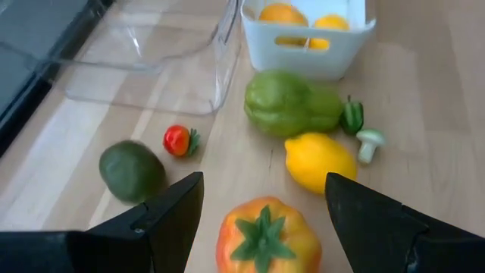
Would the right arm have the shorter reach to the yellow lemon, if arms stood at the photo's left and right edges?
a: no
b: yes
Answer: b
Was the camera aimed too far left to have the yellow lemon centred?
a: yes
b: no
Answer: a
